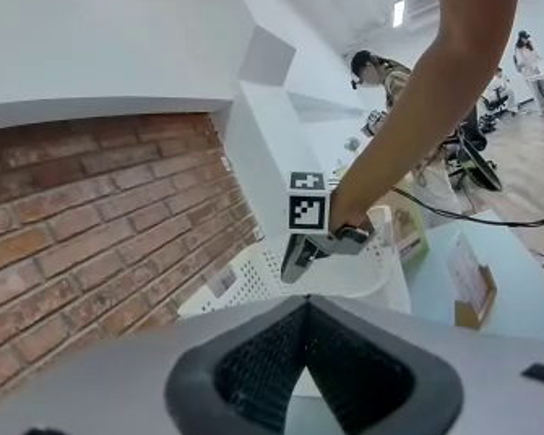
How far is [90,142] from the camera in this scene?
52.2 centimetres

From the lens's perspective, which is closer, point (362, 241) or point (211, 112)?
point (362, 241)

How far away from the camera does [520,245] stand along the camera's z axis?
14.47 inches

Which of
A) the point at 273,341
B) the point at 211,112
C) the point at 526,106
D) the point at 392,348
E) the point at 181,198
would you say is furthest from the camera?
the point at 526,106

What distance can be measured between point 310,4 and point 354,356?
12.220 ft

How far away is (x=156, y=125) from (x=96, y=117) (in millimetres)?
188

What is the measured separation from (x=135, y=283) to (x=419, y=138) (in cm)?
63.2

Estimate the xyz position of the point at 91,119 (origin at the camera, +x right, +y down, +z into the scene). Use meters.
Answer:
(-0.465, -0.230, 0.530)

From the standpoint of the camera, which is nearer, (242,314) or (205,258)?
(242,314)

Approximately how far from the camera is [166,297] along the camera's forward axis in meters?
0.60

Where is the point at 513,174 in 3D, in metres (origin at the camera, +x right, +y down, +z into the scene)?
(2.444, -0.350, 1.773)

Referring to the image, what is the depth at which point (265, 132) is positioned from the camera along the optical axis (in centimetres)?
85.7

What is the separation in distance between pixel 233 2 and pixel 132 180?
702 mm

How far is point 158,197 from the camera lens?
660mm

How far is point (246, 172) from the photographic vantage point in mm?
940

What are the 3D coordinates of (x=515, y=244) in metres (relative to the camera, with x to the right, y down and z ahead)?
(0.510, 0.079, 0.380)

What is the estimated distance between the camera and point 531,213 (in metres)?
1.25

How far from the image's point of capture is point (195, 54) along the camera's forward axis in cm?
72.4

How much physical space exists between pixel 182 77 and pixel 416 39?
4469mm

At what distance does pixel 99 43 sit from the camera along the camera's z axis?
17.18 inches

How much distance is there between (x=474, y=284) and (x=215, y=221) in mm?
716

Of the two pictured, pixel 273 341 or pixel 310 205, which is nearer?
pixel 273 341

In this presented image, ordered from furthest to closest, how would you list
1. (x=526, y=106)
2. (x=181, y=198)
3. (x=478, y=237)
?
(x=526, y=106) → (x=181, y=198) → (x=478, y=237)
